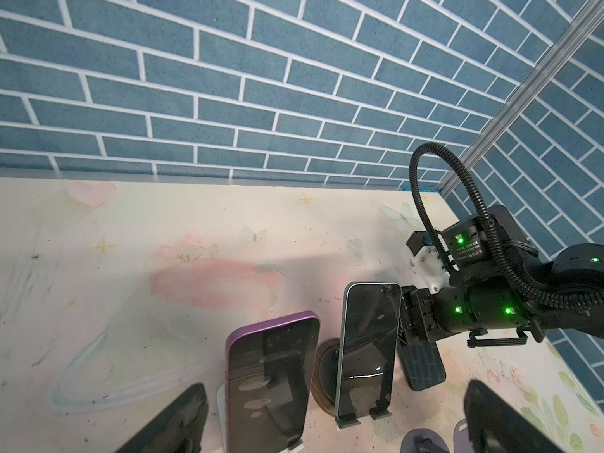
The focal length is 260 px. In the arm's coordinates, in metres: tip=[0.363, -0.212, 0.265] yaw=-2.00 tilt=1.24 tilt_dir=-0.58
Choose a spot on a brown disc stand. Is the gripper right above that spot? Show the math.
Brown disc stand: at (322, 375)
Going straight down, the gripper lands at: (251, 444)
Offset right in the image ≈ 0.085 m
Offset up in the image ≈ 0.077 m
Image right, in the arm's axes = (cos(yaw), sin(yaw)) = (cos(-2.00), sin(-2.00)) = (-0.416, -0.909)
Image up, in the arm's axes = (-sin(yaw), cos(yaw)) = (0.909, -0.416)
Move = offset right × image right + offset up × image up = 0.085 × (-0.416, -0.909) + 0.077 × (0.909, -0.416) = (0.035, -0.109) m
Goal = tip + move = (0.363, -0.212) + (0.035, -0.109) = (0.398, -0.321) m
Distance to move = √(0.035² + (-0.109)²) = 0.114 m
Lined up (within 0.02 m)? 0.114 ≥ 0.02, so no
